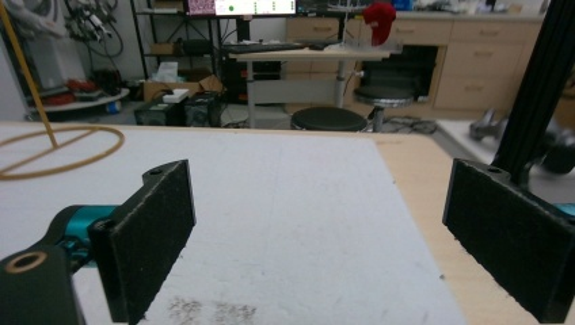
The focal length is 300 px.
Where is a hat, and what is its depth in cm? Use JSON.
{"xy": [377, 18], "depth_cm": 141.0}
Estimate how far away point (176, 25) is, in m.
3.021
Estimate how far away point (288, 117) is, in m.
2.572
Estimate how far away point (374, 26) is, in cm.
143.9
